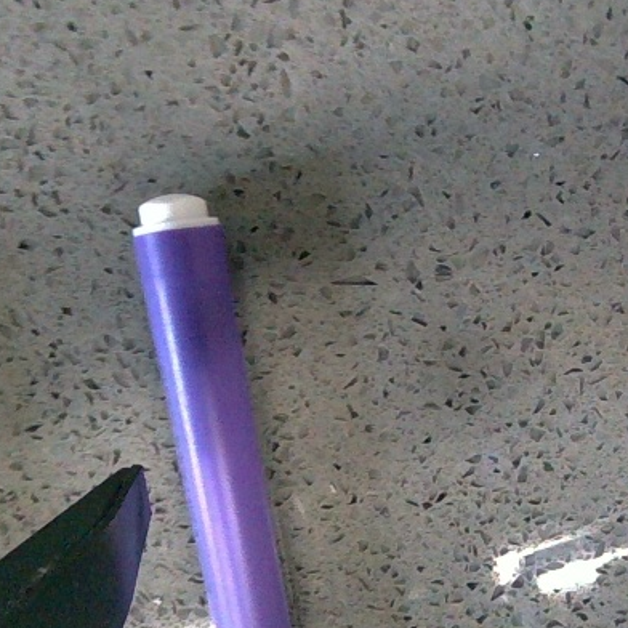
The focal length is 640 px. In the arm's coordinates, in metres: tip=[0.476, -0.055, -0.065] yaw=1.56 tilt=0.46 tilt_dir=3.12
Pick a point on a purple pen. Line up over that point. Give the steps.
Purple pen: pixel (177, 242)
Going straight down, the gripper lands at: (381, 458)
Gap right in the picture ≈ -0.037 m
Gap up in the picture ≈ 0.040 m
Picture right, in the arm's axes = (cos(yaw), sin(yaw)) = (cos(1.56), sin(1.56)) = (0.011, 1.000)
Picture up, in the arm's axes = (-sin(yaw), cos(yaw)) = (-1.000, 0.011)
Move = gap right · picture right + gap up · picture up = -0.037 · (0.011, 1.000) + 0.040 · (-1.000, 0.011) = (-0.040, -0.037) m
Goal = tip + move = (0.476, -0.055) + (-0.040, -0.037) = (0.436, -0.092) m
Distance to move = √((-0.040)² + (-0.037)²) = 0.054 m
Lined up already (within 0.02 m)? 0.054 ≥ 0.02, so no
